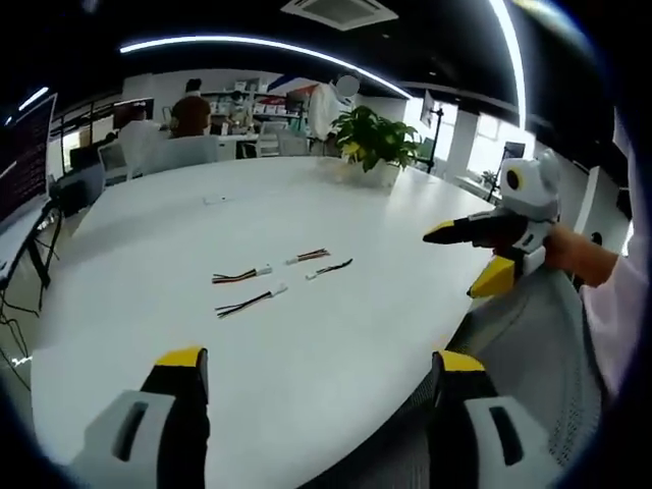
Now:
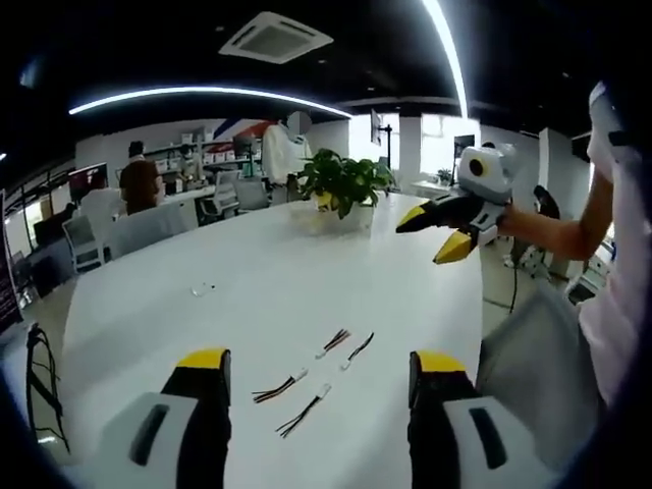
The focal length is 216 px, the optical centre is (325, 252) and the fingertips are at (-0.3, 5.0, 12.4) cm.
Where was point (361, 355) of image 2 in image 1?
[332, 273]
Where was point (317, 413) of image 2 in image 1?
[265, 305]
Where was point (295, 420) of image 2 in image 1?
[240, 305]
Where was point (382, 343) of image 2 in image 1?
[358, 270]
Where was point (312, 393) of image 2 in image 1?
[266, 288]
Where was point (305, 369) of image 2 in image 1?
[269, 266]
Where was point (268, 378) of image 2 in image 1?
[232, 263]
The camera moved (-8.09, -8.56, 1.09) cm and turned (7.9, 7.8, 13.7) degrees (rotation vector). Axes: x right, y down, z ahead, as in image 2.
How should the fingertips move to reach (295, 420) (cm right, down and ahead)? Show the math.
In image 1: (240, 305)
Lens distortion: significant, but it mostly cancels in the depth
With the camera's turn undone = (240, 305) rotated by (-7.9, -7.8, -13.7) degrees = (219, 367)
Parallax in x = 219 − 295 = -76 px
Pixels from centre = 219 − 325 = -106 px
Depth = (focal length × move right − pixels from centre × move ahead) ÷ parallax = (216 × (-8.09) − (-106) × 1.09) ÷ (-76) = (-1747.44 − (-115.54)) ÷ (-76) = -1631.9 ÷ (-76) = 21.5 cm
Right of the camera ≈ -3.8 cm
Down from the camera ≈ 21.6 cm
From the fingertips = (right, down, depth) − fingertips = (-3.8, 21.6, 21.5) − (-0.3, 5.0, 12.4) = (-3.5, 16.6, 9.1) cm
Between the fingers? no
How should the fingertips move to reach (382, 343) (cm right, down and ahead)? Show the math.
In image 1: (358, 270)
Lens distortion: too large to triangulate
Depth ≈ 33.9 cm
Right of the camera ≈ 9.9 cm
Down from the camera ≈ 15.6 cm
From the fingertips = (right, down, depth) − fingertips = (9.9, 15.6, 33.9) − (-0.3, 5.0, 12.4) = (10.2, 10.6, 21.5) cm
Between the fingers? no
